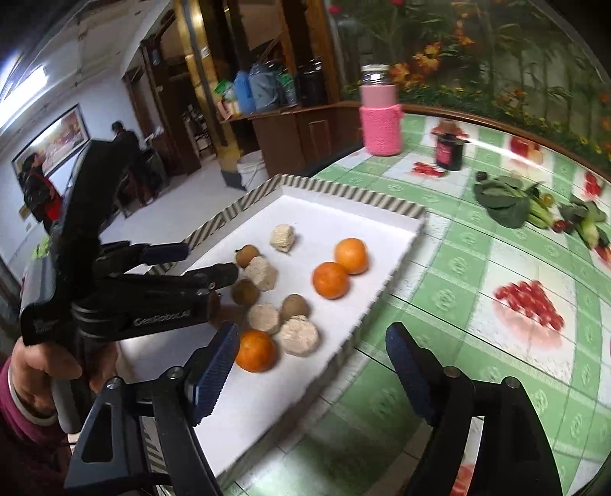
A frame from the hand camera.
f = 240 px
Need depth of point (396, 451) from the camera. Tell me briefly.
It's roughly 10.7 cm from the lens.

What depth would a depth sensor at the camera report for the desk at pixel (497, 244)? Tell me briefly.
Looks like 21.0 cm.

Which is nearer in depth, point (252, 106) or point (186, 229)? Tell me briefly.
That's point (252, 106).

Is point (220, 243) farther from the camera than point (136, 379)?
Yes

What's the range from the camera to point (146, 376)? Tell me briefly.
Roughly 16.7 cm.

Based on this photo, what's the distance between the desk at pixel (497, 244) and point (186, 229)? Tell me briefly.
About 217.2 cm, straight-line.

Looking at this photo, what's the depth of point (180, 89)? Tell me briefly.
Estimated at 291.9 cm.

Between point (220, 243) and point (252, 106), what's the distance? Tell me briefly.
Roughly 154.5 cm.

